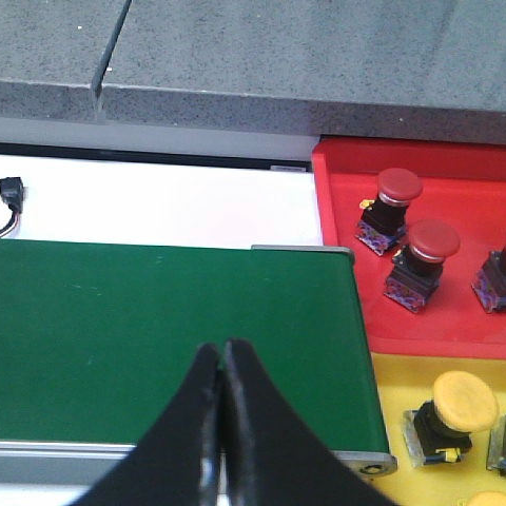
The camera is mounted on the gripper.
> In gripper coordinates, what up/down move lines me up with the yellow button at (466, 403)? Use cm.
down 12
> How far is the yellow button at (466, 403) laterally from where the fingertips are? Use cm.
right 14
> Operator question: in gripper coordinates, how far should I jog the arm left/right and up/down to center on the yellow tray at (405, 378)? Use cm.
right 13 / down 16
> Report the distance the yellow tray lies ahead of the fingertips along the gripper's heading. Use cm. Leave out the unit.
23
